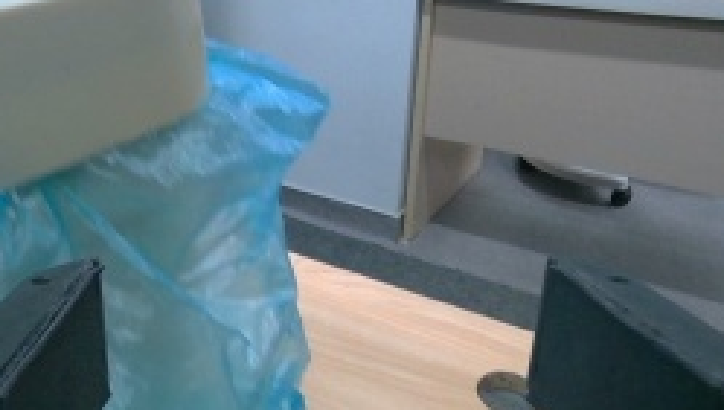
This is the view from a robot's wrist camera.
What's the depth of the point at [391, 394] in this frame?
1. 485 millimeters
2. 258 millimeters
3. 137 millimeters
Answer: 1
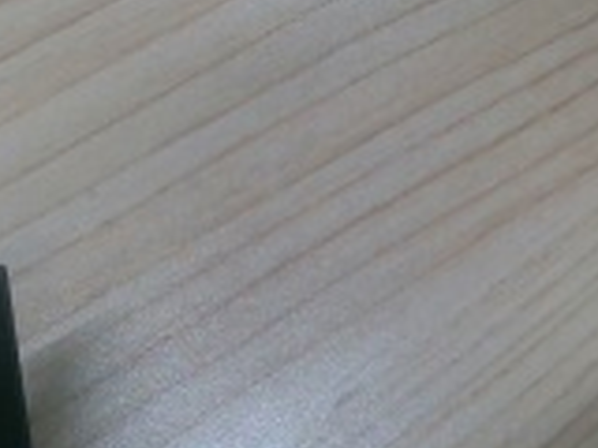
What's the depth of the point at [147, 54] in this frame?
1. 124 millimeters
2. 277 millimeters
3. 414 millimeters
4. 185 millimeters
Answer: 1
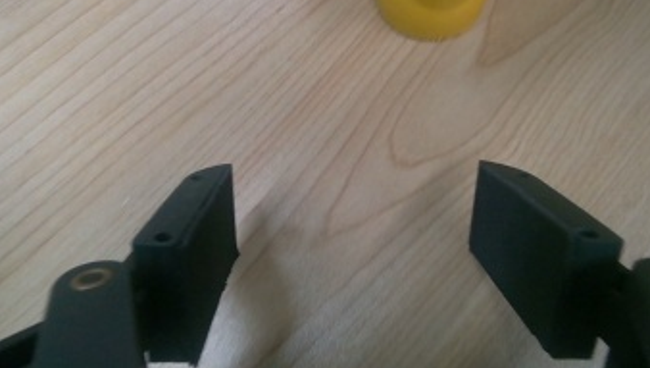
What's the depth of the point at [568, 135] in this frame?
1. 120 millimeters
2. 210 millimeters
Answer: 1
